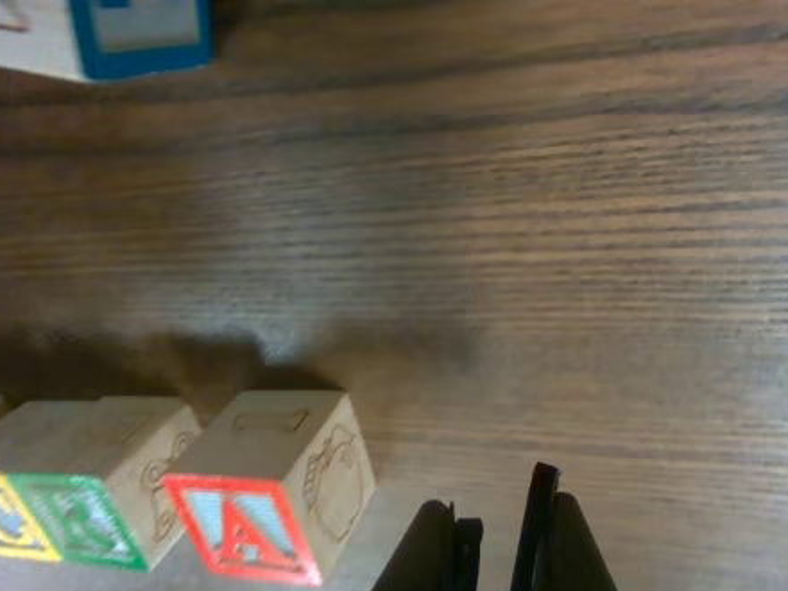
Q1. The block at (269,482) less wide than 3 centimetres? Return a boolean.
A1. false

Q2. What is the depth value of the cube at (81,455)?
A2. 13.4 centimetres

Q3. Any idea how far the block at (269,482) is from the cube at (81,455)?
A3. 5.6 centimetres

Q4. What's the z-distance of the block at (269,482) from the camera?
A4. 11.1 centimetres

